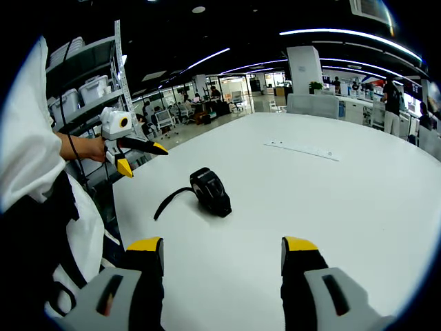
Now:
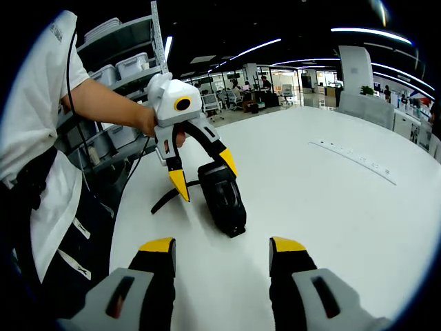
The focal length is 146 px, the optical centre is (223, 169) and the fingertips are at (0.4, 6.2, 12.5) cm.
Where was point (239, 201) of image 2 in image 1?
[224, 191]
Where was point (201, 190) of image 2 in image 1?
[192, 193]
